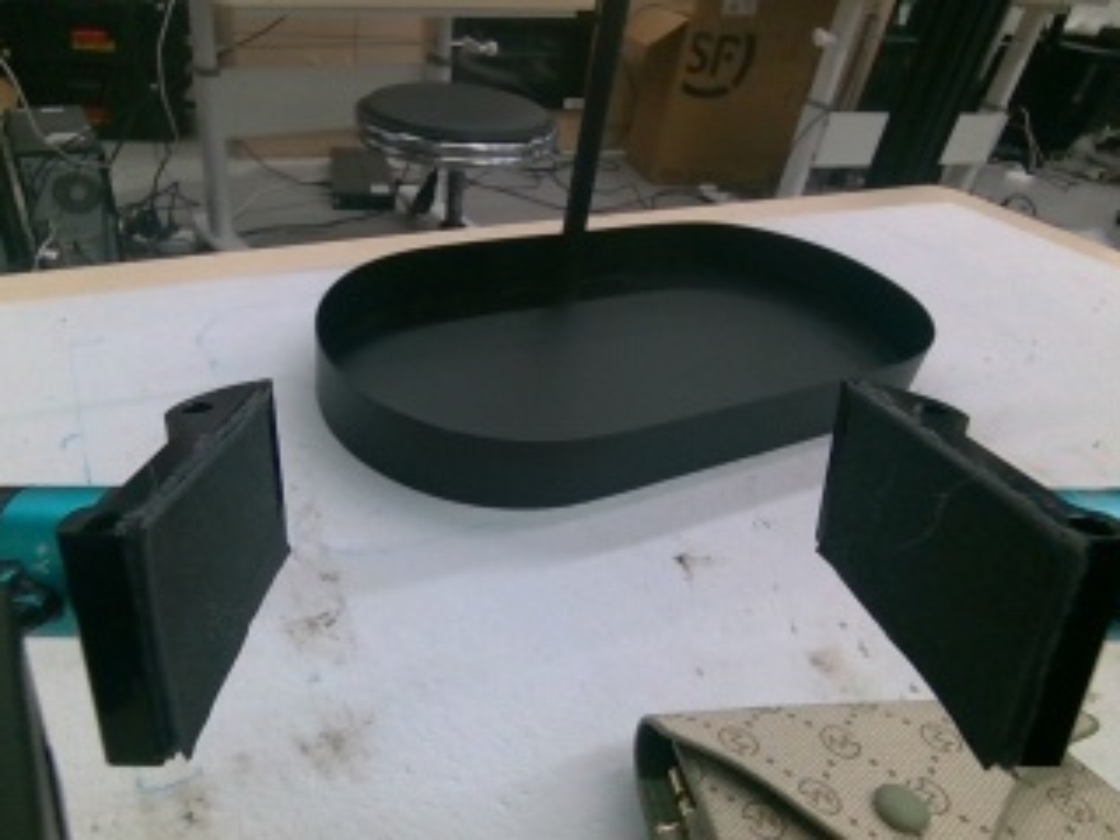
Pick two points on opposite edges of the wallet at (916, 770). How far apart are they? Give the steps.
Real size ≈ 10.7 cm
Endpoints: (638, 770), (1090, 770)
Size in pixels = 1090 − 638 = 452 px
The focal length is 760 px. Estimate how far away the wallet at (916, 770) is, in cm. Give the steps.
Distance from the camera = focal length × real size / size in pixels = 760 × 10.7 / 452 = 18.0 cm
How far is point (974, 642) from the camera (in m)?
0.077
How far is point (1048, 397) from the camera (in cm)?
38.2
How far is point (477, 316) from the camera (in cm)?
37.3
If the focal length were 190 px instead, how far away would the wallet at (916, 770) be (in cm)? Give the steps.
Distance from the camera = focal length × real size / size in pixels = 190 × 10.7 / 452 = 4.5 cm
